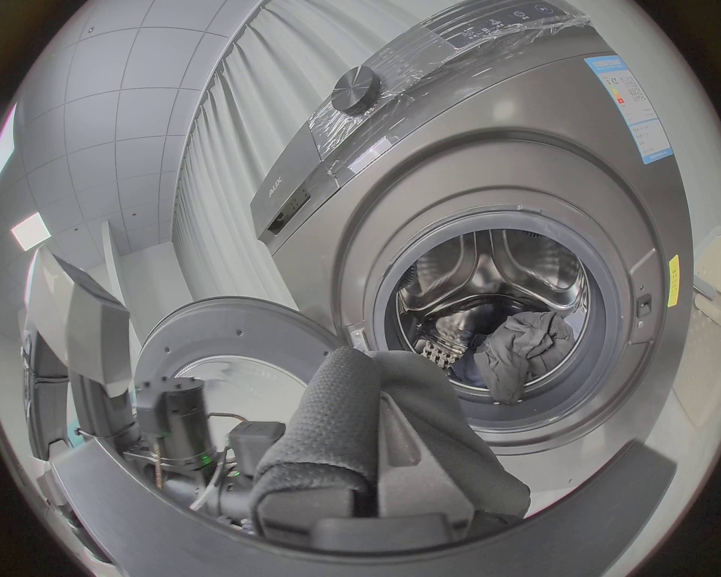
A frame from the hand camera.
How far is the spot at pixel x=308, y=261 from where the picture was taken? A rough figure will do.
30 cm
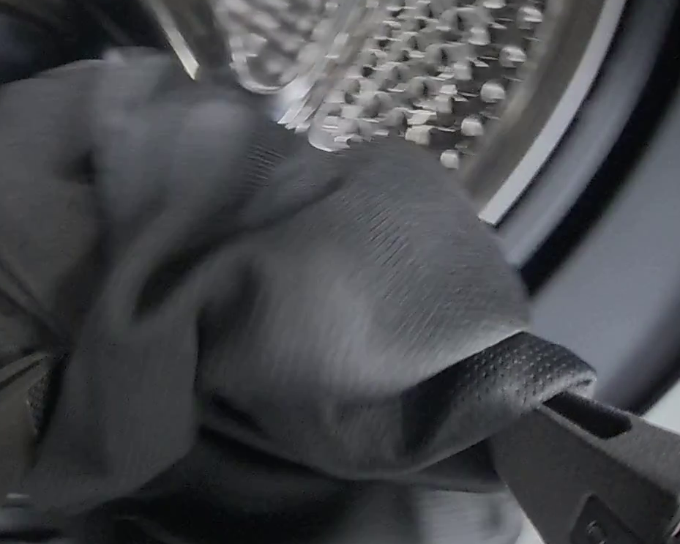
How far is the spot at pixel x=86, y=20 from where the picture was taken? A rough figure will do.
16 cm
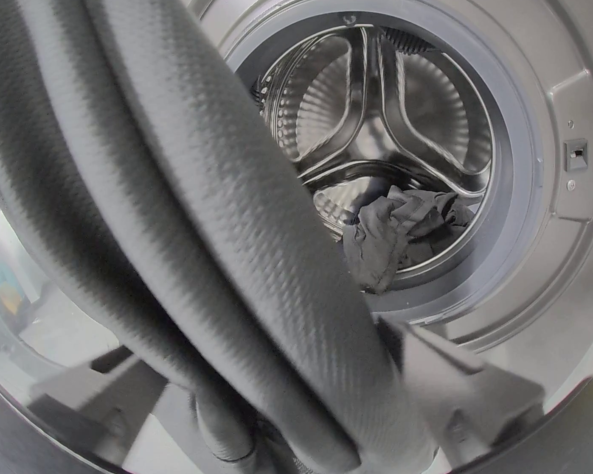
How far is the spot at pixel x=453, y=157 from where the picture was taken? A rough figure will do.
35 cm
